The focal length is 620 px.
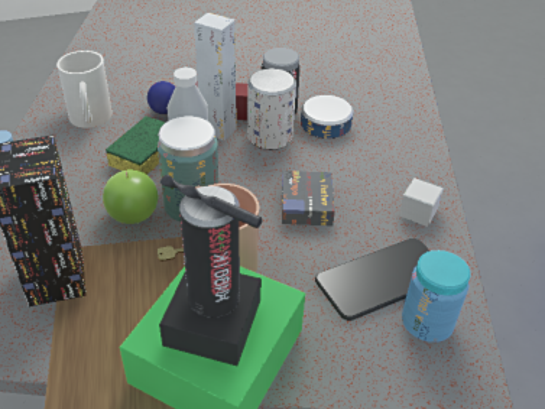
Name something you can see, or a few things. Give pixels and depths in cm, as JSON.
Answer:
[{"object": "jar", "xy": [187, 158], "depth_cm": 79.1}, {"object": "can", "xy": [211, 255], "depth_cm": 55.7}]

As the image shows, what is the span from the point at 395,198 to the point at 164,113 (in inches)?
16.18

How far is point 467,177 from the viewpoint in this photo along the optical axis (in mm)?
2450

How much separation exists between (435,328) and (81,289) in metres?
0.421

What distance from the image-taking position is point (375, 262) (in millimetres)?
820

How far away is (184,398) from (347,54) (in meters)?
0.810

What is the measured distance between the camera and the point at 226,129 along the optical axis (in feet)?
3.298

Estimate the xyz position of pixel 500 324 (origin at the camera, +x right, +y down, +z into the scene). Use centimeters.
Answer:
(68.1, 35.8, 194.4)

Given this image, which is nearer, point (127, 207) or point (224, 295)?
point (224, 295)

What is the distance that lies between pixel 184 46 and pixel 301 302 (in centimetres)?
72.6

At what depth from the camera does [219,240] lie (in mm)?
546

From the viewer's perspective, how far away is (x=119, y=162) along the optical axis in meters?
0.939

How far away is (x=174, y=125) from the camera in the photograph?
2.680 feet

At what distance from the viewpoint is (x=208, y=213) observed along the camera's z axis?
0.539 m

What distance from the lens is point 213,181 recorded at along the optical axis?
0.838m

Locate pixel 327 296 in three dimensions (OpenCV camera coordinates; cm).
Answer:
(6.7, 11.4, 78.0)
